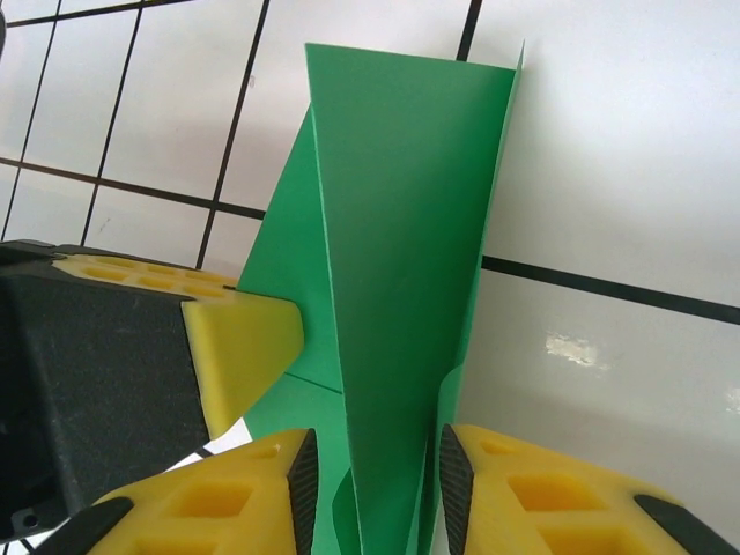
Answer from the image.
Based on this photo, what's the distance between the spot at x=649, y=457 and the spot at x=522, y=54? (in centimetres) Roughly 11.7 centimetres.
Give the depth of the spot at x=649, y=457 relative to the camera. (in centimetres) Roughly 11.1 centimetres.
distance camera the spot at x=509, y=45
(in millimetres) Roughly 141 millimetres.
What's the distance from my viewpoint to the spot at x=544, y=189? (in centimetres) Roughly 13.1 centimetres.
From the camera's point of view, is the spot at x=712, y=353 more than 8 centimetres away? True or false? True.
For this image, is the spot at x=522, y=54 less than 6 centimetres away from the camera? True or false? False.
